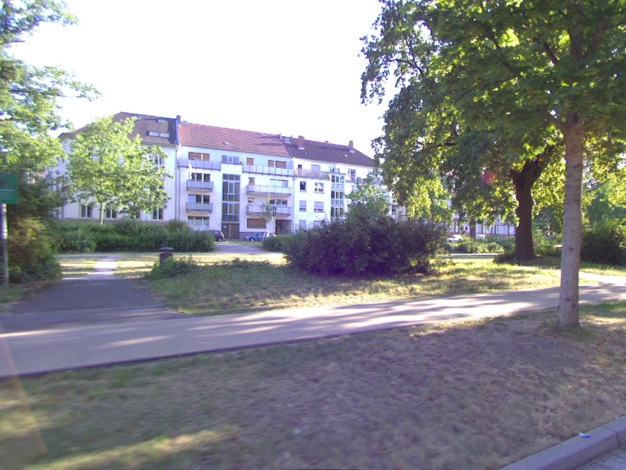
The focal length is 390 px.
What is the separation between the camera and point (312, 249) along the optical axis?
9.70 m

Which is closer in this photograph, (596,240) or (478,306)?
(478,306)

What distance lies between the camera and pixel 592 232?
1791 cm

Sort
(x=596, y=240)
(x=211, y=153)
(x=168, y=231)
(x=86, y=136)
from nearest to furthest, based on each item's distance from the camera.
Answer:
(x=596, y=240) < (x=168, y=231) < (x=86, y=136) < (x=211, y=153)

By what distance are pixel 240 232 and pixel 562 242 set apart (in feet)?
165

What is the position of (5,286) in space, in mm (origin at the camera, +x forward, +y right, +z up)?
(7124, -5534, -884)

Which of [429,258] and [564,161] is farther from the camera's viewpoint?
[429,258]

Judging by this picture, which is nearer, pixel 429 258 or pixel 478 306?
pixel 478 306

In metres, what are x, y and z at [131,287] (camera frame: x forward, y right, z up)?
(7.56, -3.51, -0.97)

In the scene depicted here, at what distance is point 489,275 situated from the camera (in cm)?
1089

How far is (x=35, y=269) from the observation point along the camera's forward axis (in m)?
8.34

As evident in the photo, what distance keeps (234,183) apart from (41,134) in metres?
26.1

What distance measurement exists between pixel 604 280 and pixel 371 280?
7605 mm

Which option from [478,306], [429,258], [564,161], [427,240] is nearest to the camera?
[564,161]

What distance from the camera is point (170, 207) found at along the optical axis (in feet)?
164

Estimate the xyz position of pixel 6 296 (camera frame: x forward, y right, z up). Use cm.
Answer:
(655, -507, -98)

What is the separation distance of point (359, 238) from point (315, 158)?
50.7 metres

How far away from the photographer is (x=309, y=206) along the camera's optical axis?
57.6 metres

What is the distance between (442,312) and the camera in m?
6.35

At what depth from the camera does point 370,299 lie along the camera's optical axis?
7652mm

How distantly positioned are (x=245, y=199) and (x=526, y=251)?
4179 centimetres

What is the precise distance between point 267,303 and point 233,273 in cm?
244

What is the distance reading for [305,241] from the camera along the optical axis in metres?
9.42
